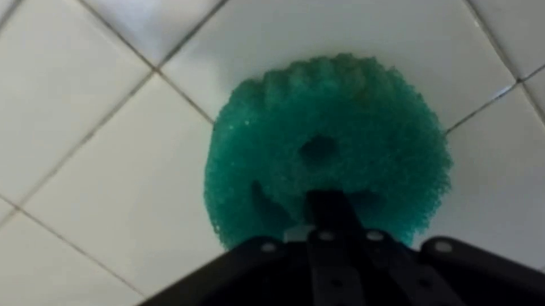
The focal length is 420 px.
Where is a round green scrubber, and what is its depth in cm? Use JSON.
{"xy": [328, 126], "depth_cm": 14.9}
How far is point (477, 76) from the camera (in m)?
0.177
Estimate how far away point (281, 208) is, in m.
0.164
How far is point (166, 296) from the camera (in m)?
0.099
